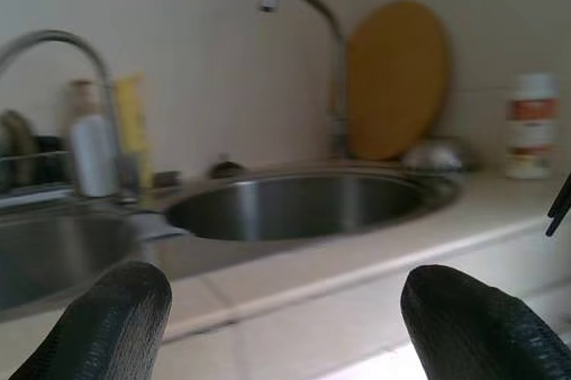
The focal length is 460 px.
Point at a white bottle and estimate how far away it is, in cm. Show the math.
Pixel: (529, 126)
Opposite edges: (531, 178), (533, 73)
Size in pixels = √((533 - 531)² + (178 - 73)²) = 105 px
Physical size ≈ 13.4 cm
Depth = focal length × physical size / size in pixels = 460 × 13.4 / 105 = 58.7 cm
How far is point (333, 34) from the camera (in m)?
0.833
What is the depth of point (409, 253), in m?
0.410
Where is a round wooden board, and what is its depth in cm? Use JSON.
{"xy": [395, 75], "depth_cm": 79.6}
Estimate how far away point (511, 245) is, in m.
0.447
